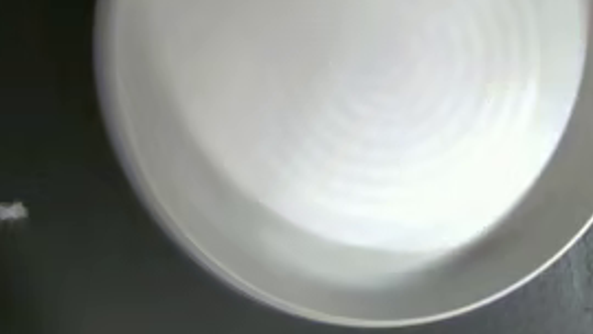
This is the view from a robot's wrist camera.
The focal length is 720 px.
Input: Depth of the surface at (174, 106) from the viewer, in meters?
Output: 0.254 meters
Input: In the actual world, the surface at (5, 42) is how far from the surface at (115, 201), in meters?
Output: 0.063 meters
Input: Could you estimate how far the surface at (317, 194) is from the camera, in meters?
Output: 0.264 meters
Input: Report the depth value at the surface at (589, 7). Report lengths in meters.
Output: 0.251 meters
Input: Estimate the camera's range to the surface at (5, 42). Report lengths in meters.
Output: 0.253 meters
